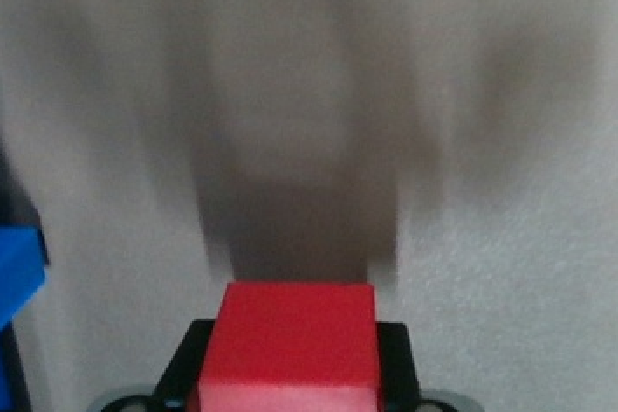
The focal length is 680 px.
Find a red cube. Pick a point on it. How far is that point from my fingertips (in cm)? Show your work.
Where the fingertips would meet: pixel (294, 388), depth ≈ 16.4 cm
Red cube: pixel (292, 397), depth ≈ 12.7 cm
Ahead = object depth − fingertip depth = 12.7 − 16.4 = -3.7 cm
Right of the fingertips ≈ 0.2 cm
Down from the fingertips ≈ -1.2 cm
Distance = √(ahead² + right² + down²) = √((-3.7)² + 0.2² + (-1.2)²) = 3.9 cm
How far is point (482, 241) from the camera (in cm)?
17.9
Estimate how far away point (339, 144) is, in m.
0.176
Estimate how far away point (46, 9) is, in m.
0.170
